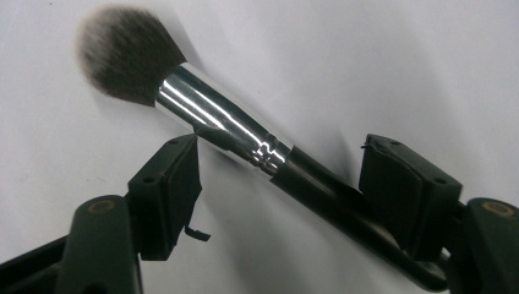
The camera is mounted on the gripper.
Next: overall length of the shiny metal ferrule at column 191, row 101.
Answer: 54mm
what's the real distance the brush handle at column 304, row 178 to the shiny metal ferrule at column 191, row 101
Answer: 51mm
